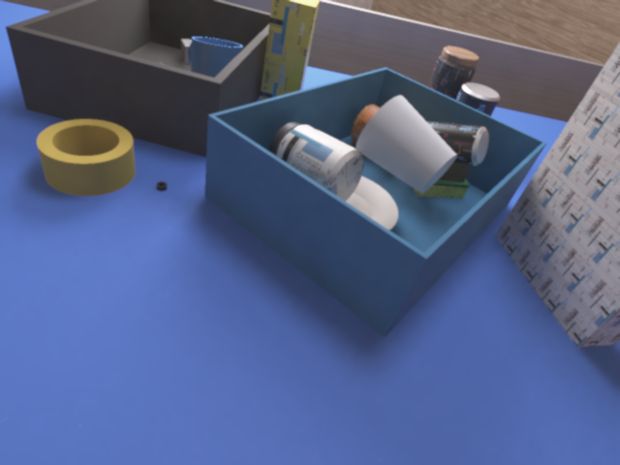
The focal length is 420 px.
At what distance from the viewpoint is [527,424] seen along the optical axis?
1.335 feet

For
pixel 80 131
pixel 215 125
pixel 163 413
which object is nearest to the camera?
pixel 163 413

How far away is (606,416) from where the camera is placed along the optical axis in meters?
0.43

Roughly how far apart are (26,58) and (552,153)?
28.48 inches

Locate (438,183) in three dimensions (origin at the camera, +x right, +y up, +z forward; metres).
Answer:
(0.202, 0.077, 0.661)

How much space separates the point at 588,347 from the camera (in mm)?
501

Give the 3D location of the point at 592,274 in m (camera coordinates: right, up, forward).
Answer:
(0.322, -0.048, 0.480)

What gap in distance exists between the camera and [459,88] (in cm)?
84.3

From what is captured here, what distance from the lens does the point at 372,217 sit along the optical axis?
0.60 metres

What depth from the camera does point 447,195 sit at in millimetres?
682

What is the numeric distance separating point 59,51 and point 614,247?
2.402 ft

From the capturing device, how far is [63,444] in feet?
1.04

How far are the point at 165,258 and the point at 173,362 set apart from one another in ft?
0.44

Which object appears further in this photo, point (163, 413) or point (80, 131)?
point (80, 131)

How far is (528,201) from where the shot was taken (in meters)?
0.57

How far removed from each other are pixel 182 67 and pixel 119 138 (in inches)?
15.21

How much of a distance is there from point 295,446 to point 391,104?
383 millimetres

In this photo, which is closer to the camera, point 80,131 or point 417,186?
point 417,186

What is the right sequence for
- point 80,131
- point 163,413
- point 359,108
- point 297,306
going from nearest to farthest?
point 163,413 → point 297,306 → point 80,131 → point 359,108

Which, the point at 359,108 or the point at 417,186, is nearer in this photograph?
the point at 417,186

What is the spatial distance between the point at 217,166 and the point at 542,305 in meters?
0.45

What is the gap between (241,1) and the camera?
1108 millimetres

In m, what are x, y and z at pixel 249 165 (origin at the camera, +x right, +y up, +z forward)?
(-0.069, 0.077, 0.483)
